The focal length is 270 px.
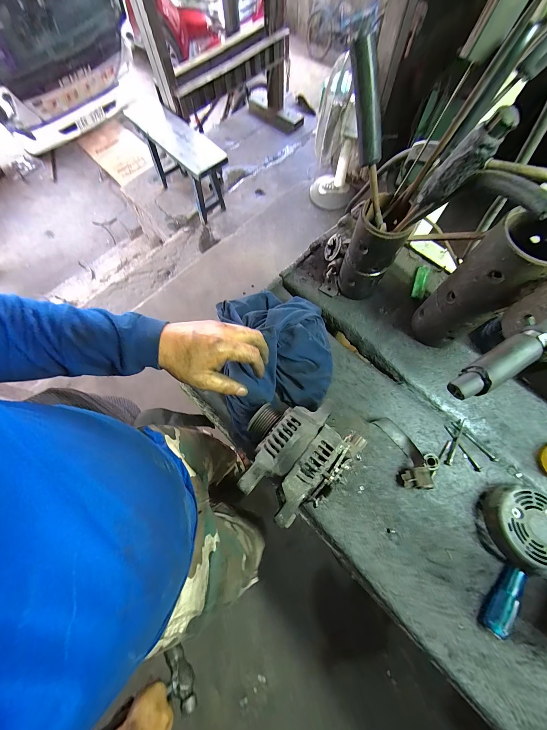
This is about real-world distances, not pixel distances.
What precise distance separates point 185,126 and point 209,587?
2.330 meters

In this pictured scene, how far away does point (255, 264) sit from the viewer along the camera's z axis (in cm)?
169.4

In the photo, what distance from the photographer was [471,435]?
45.6 cm

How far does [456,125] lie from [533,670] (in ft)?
2.277

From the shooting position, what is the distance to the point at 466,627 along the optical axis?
378mm

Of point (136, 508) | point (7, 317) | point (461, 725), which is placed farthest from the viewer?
point (461, 725)

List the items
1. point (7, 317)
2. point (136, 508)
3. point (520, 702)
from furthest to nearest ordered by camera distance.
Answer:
point (520, 702), point (7, 317), point (136, 508)

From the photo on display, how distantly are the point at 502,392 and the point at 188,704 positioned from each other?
784 millimetres

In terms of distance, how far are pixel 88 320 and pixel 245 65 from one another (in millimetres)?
2642

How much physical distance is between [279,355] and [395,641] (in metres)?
1.269

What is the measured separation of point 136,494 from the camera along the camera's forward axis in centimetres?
25.0

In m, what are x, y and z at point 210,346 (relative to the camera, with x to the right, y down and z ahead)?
(-0.074, -0.022, 0.316)

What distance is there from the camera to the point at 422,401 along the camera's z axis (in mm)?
481

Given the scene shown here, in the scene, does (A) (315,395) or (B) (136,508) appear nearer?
(B) (136,508)

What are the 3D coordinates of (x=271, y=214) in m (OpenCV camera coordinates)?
(-0.010, -0.983, 1.756)

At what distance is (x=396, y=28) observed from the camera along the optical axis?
1203mm

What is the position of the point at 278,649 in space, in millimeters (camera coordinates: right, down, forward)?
(21, 1128, 1067)

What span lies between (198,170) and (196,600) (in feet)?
6.497

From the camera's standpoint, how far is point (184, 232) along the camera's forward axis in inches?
79.36

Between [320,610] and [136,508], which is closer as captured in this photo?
[136,508]

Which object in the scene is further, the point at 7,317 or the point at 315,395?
the point at 315,395

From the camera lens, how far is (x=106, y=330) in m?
0.310

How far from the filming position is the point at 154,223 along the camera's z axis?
82.86 inches
